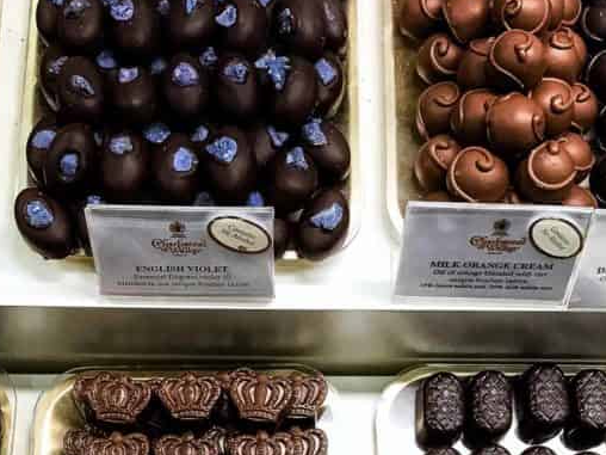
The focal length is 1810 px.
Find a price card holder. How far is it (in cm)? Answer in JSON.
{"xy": [492, 252], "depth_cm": 85.6}
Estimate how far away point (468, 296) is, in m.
0.889
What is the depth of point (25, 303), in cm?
90.0
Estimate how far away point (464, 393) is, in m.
0.930
